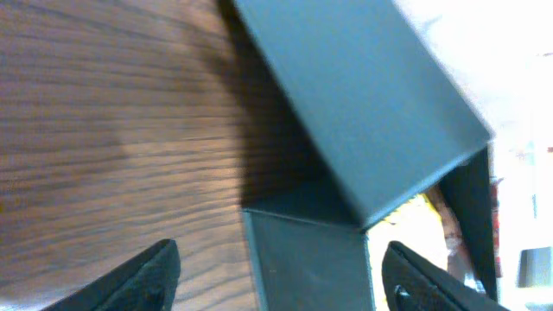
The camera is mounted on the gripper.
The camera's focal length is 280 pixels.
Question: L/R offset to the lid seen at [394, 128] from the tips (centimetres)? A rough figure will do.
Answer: 6 cm to the right

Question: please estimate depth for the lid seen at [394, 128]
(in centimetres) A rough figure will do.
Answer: 14 cm

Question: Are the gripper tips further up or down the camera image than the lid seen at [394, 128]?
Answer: down

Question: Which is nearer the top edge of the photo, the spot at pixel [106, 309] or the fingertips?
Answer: the fingertips

